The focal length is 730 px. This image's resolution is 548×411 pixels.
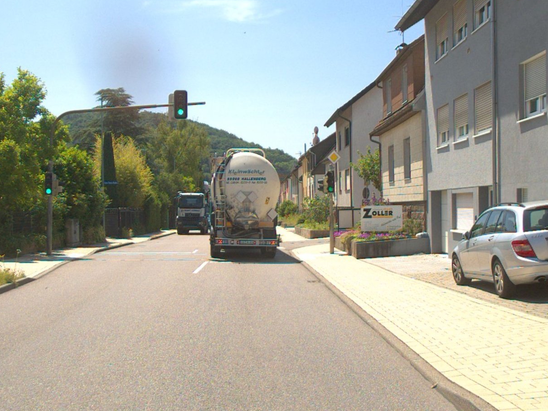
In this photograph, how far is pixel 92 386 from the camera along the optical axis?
658cm

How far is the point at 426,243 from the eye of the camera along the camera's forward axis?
26.1 m

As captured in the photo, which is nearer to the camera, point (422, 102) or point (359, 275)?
point (359, 275)

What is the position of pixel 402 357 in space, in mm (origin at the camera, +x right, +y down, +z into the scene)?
(1414, 1592, 8026)

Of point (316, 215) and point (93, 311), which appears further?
point (316, 215)

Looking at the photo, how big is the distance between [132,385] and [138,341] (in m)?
2.31

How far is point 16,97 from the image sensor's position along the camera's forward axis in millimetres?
27680

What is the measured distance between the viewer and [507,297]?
11723 millimetres

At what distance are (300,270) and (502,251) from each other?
10.3 metres

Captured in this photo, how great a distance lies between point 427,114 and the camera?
26090 millimetres

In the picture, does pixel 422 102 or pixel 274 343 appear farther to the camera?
pixel 422 102

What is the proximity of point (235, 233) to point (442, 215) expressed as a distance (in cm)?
733

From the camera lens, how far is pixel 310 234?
45078 millimetres

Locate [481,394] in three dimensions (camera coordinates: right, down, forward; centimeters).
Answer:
(171, 148, 603)

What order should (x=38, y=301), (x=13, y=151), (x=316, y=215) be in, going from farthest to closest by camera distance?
(x=316, y=215), (x=13, y=151), (x=38, y=301)

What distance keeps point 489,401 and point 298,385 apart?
1.90 metres

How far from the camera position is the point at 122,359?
7.88 meters

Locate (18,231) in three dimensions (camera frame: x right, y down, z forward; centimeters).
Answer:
(-1077, 104, 3073)

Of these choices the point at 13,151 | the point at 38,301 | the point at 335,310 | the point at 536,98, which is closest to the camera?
the point at 335,310

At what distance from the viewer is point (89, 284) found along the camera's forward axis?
16.7m

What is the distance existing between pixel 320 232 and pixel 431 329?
35.7 m

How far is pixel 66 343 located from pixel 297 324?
3297 millimetres

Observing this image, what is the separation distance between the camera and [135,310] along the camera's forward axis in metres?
11.8
